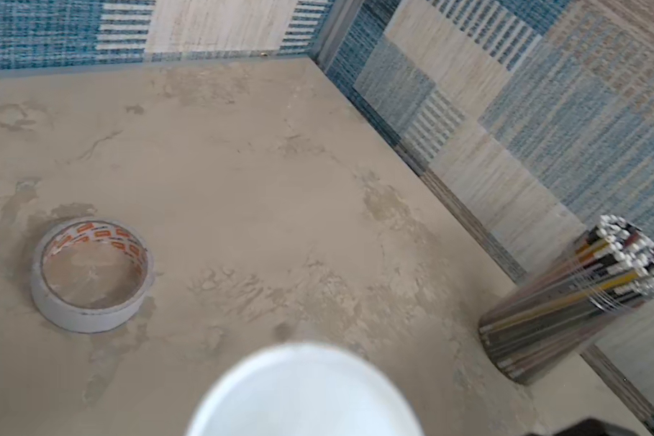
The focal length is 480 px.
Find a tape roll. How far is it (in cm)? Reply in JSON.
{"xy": [88, 230], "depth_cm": 42.0}
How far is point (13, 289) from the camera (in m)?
0.37
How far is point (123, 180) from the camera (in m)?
0.49
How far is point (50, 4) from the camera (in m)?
0.54
